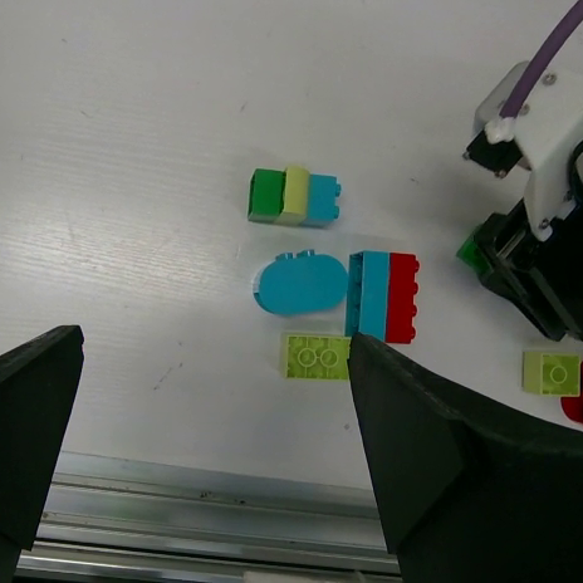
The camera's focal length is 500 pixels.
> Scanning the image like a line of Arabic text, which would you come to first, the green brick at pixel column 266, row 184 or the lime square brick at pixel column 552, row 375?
the lime square brick
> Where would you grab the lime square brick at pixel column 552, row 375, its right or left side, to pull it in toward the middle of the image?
left
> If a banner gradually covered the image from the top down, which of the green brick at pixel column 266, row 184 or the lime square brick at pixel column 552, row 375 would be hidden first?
the green brick
